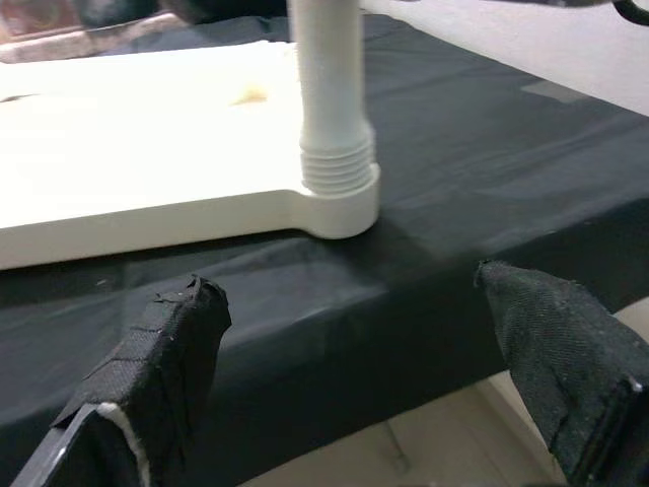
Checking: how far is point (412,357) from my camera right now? 237mm
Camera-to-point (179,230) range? 254mm
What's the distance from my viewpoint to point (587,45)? 444mm
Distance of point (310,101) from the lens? 218mm
